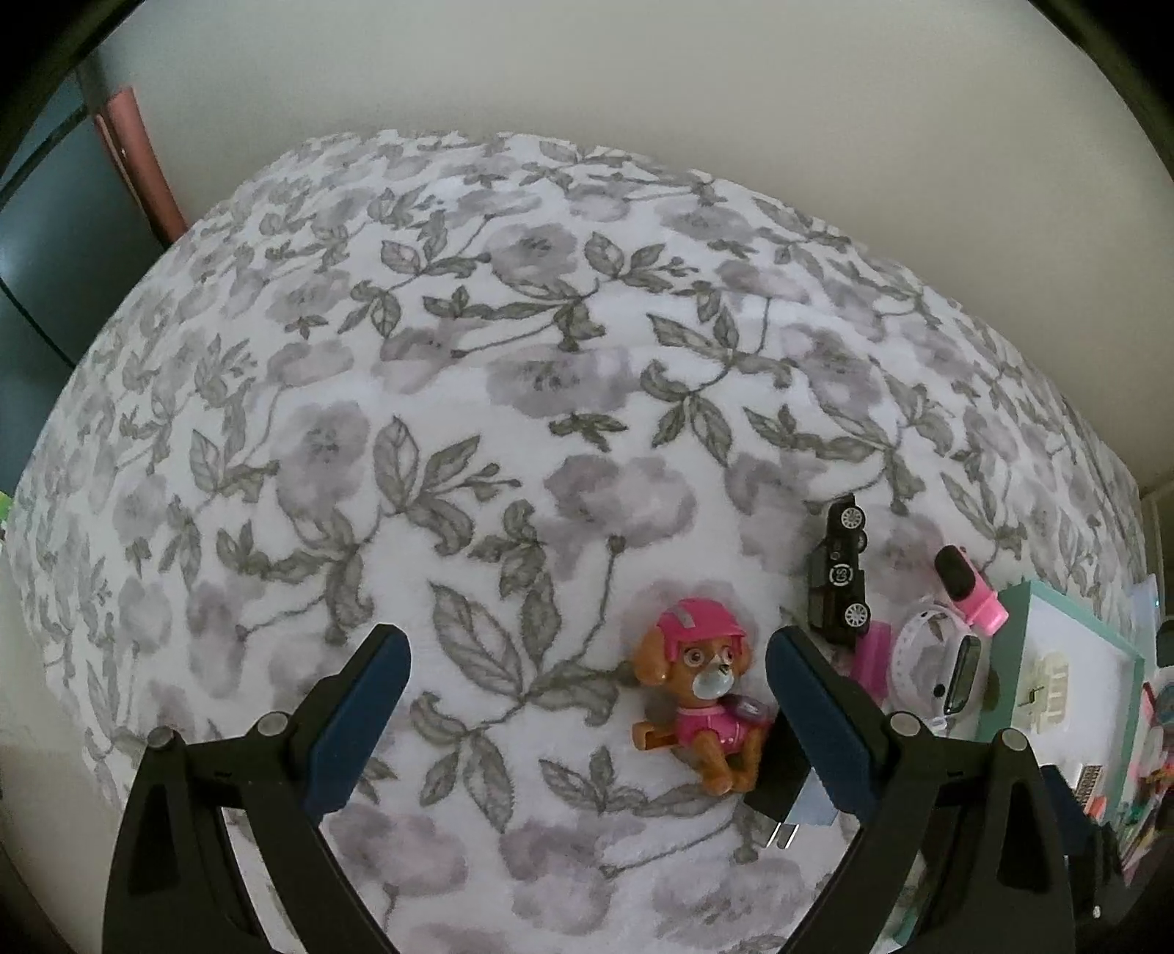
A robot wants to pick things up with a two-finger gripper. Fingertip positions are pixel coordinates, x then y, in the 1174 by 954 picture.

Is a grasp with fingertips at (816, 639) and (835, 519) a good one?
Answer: No

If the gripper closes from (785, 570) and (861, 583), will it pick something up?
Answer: Yes

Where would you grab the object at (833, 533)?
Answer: [[812, 671], [836, 492]]

